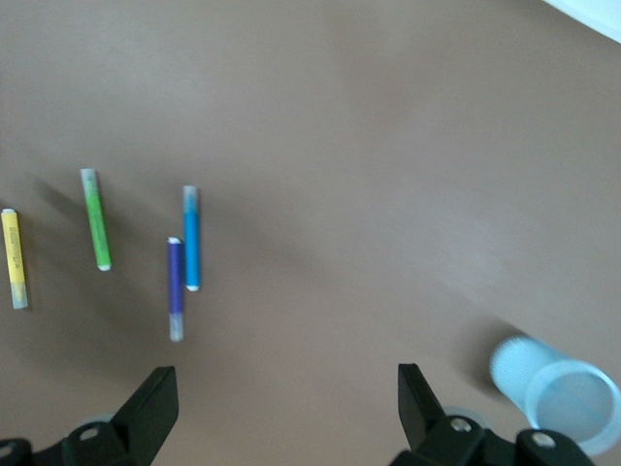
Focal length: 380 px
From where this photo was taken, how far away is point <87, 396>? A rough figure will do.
I'd estimate 50cm.

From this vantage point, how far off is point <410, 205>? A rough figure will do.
The camera is 46cm from point <410, 205>.

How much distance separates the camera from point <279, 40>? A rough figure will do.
Estimated at 46cm.

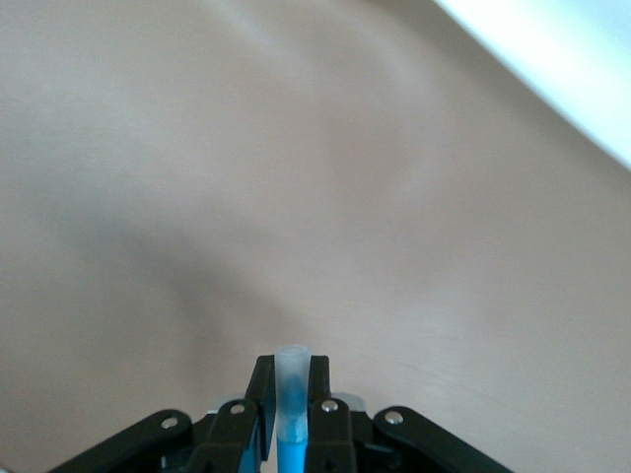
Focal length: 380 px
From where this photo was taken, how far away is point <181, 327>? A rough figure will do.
I'd estimate 28cm.

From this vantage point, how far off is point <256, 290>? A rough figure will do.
The camera is 28cm from point <256, 290>.

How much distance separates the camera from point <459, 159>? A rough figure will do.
Estimated at 31cm.

